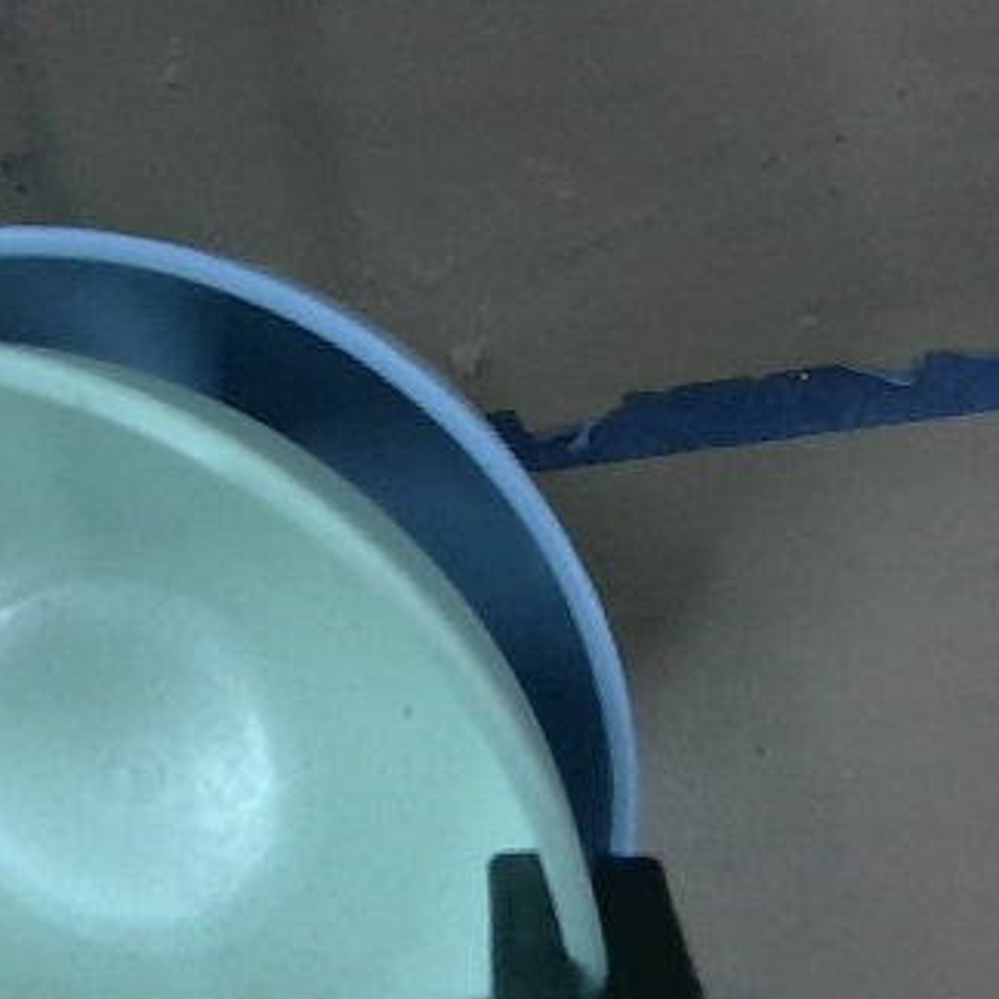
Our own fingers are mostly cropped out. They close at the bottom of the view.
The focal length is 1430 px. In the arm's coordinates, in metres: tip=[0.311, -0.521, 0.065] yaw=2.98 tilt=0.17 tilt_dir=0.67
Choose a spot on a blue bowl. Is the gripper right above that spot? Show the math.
Blue bowl: pixel (189, 319)
Going straight down, the gripper lands at: (591, 793)
Offset right in the image ~ -0.052 m
Offset up in the image ~ 0.066 m
Image right, in the arm's axes = (cos(yaw), sin(yaw)) = (cos(2.98), sin(2.98)) = (-0.987, 0.161)
Image up, in the arm's axes = (-sin(yaw), cos(yaw)) = (-0.161, -0.987)
Move = offset right * image right + offset up * image up = -0.052 * (-0.987, 0.161) + 0.066 * (-0.161, -0.987) = (0.041, -0.074) m
New position = tip + move = (0.311, -0.521) + (0.041, -0.074) = (0.352, -0.595) m
Length of the move = sqrt(0.041**2 + (-0.074)**2) = 0.085 m
Lined up (within 0.02 m)? 0.085 >= 0.02, so no
